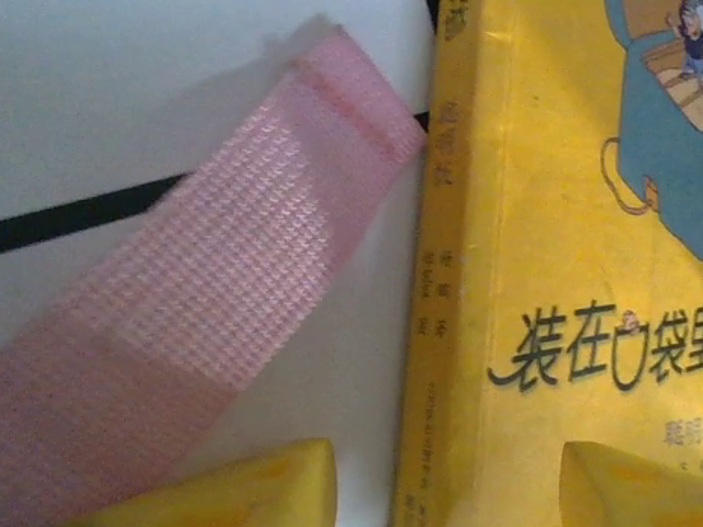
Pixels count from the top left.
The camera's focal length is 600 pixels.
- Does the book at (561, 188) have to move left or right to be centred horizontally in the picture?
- left
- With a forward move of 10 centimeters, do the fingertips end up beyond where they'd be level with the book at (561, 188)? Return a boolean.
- true
